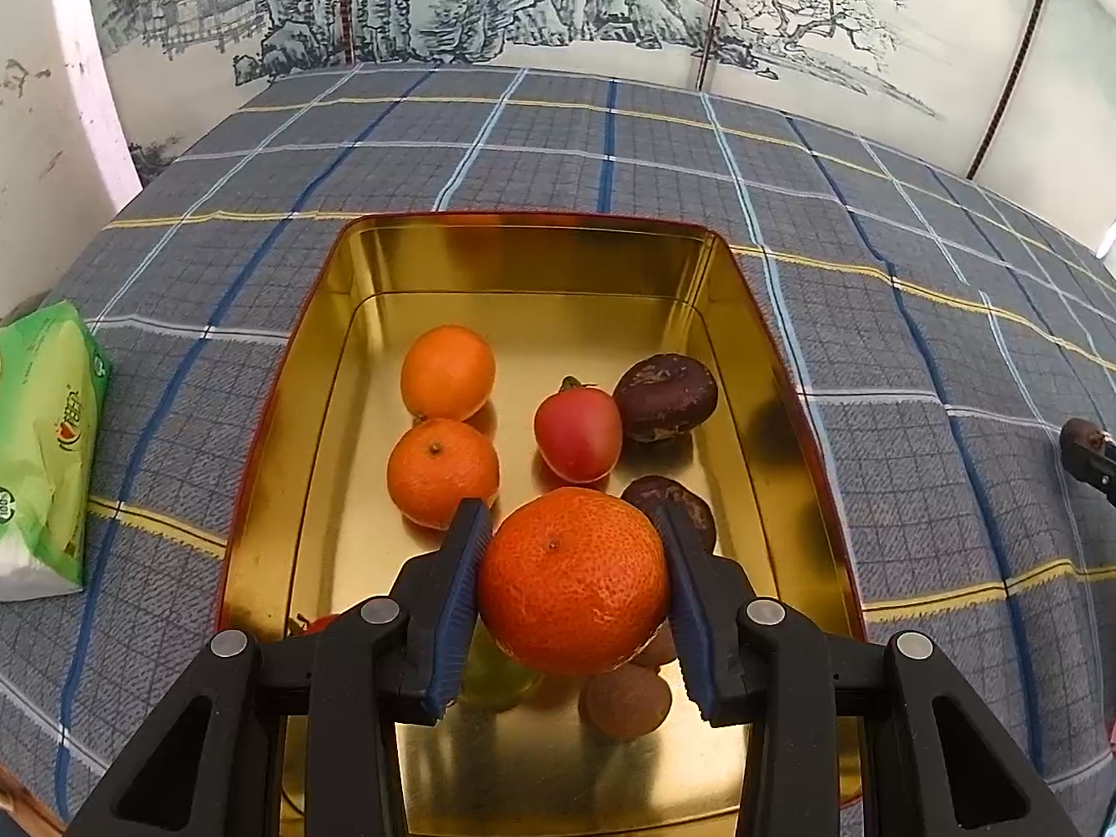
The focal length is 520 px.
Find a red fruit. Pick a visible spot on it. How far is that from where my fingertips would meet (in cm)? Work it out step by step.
Where the fingertips would meet: pixel (569, 513), depth ≈ 13.1 cm
Red fruit: pixel (579, 430), depth ≈ 17.8 cm
Ahead = object depth − fingertip depth = 17.8 − 13.1 = 4.7 cm
Right of the fingertips ≈ 0.3 cm
Down from the fingertips ≈ -1.7 cm
Distance = √(ahead² + right² + down²) = √(4.7² + 0.3² + (-1.7)²) = 5.0 cm
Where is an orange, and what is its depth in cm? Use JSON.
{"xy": [575, 588], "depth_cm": 8.5}
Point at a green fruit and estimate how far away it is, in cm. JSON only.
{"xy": [495, 683], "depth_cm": 12.2}
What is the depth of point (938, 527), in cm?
19.0
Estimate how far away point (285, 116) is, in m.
0.412
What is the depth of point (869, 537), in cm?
18.9
